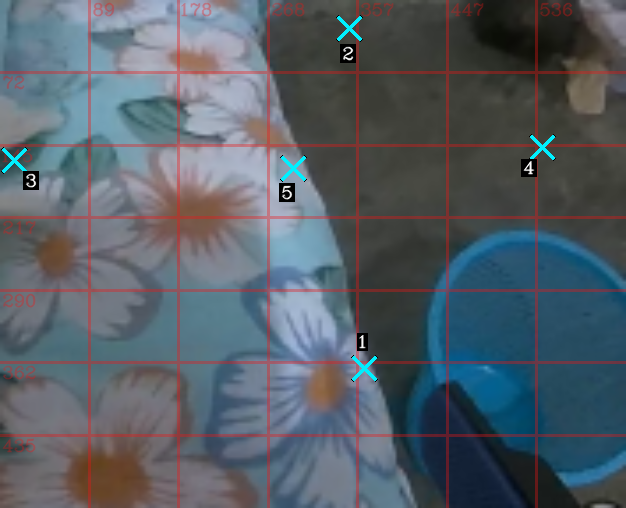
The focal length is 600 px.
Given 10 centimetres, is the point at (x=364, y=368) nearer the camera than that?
No
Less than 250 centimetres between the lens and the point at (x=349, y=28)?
Yes
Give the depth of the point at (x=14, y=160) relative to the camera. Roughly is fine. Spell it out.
Twenty-one centimetres
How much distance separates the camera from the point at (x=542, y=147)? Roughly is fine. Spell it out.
One hundred centimetres
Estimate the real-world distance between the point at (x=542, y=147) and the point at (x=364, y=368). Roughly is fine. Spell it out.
Ninety-two centimetres
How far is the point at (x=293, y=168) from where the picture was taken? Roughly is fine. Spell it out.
Twenty-four centimetres
